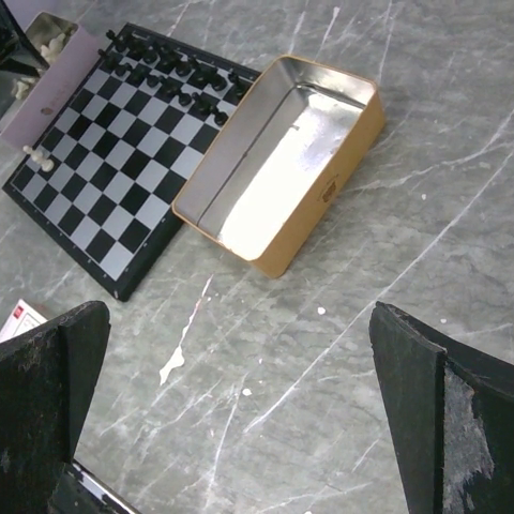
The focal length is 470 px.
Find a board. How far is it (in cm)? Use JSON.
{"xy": [125, 139], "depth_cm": 54.7}
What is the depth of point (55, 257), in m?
0.55
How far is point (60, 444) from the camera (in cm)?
11.3
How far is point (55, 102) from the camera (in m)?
0.62
